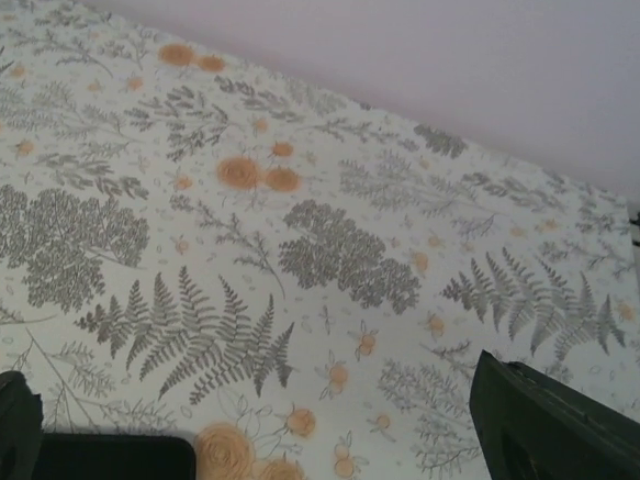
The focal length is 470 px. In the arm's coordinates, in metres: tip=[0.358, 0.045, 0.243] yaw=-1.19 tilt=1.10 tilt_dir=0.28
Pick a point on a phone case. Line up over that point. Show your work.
Phone case: at (105, 457)
Going straight down, the gripper lands: below the picture
Error right in the picture ~ -0.059 m
Error up in the picture ~ 0.029 m
Picture right, in the arm's axes = (cos(yaw), sin(yaw)) = (cos(-1.19), sin(-1.19)) = (0.372, -0.928)
Picture up, in the arm's axes = (-sin(yaw), cos(yaw)) = (0.928, 0.372)
Move = error right * picture right + error up * picture up = -0.059 * (0.372, -0.928) + 0.029 * (0.928, 0.372) = (0.005, 0.066) m
Target = tip + move = (0.358, 0.045) + (0.005, 0.066) = (0.363, 0.111) m
Length of the move = sqrt(0.005**2 + 0.066**2) = 0.066 m
Already lined up (within 0.02 m)? 0.066 >= 0.02, so no
